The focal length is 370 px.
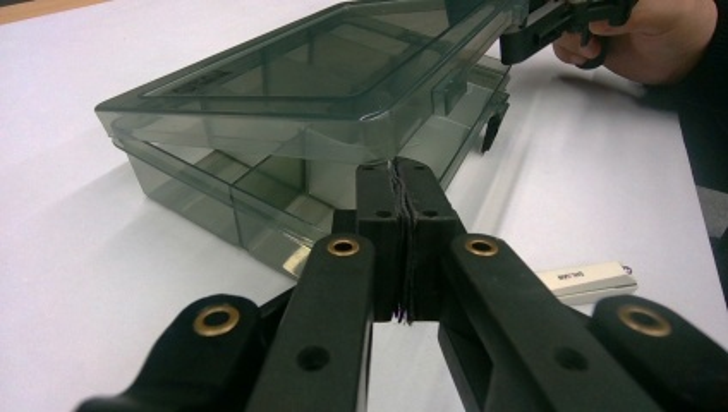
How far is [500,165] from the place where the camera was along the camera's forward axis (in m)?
0.24

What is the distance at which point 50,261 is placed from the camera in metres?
0.15

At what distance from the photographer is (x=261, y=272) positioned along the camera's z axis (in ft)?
0.52

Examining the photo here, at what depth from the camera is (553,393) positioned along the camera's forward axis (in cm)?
4.6

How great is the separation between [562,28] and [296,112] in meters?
0.21

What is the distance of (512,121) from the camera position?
0.28 metres

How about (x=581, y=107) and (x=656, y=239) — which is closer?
(x=656, y=239)

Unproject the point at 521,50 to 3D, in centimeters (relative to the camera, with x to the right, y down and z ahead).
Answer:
(9.7, -9.6, 22.9)

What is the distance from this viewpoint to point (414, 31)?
0.26 metres

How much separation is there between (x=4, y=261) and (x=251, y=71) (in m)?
0.14

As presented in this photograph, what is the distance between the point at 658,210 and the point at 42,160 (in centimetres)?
34.6

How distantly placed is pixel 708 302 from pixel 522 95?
200 millimetres

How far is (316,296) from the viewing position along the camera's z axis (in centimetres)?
6.3

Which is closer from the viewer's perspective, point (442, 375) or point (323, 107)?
point (323, 107)

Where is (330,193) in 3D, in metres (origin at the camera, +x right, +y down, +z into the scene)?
(-0.017, -0.007, 0.185)

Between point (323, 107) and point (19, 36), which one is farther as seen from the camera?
point (19, 36)

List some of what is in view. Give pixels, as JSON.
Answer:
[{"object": "smoky transparent plastic compartment box", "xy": [301, 136]}]

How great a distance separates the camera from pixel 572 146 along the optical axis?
0.865 feet
